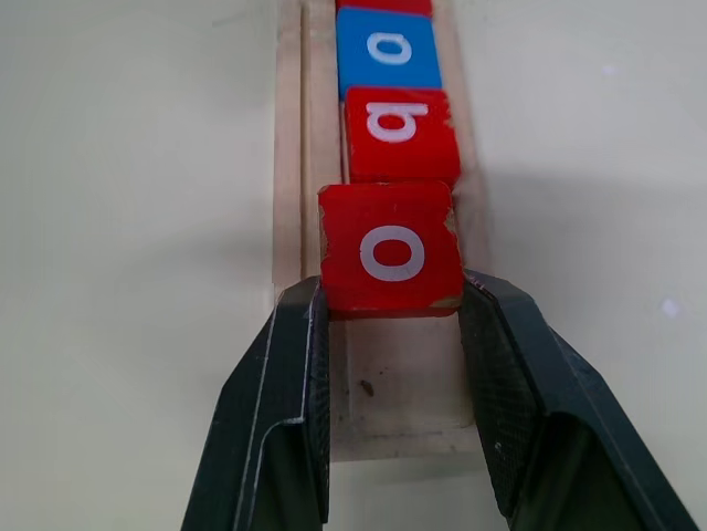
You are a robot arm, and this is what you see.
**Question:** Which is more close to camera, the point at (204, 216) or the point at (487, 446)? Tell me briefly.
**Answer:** Looks like the point at (487, 446).

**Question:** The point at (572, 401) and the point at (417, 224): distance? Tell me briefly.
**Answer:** 0.050 m or so.

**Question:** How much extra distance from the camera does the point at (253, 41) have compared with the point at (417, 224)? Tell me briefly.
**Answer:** Around 0.037 m deeper.

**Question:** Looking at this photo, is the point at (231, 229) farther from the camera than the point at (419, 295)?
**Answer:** Yes.

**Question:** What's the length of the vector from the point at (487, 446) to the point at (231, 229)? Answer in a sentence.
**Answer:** I get 0.078 m.

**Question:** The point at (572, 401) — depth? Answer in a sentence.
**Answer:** The point at (572, 401) sits about 0.059 m away.

